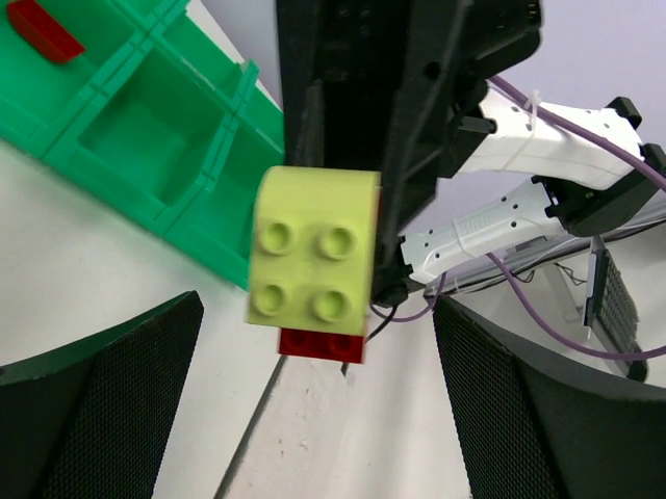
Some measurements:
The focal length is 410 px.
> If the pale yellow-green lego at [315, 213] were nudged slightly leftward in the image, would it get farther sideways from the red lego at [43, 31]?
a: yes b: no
b
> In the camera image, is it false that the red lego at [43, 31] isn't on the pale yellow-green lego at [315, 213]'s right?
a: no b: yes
a
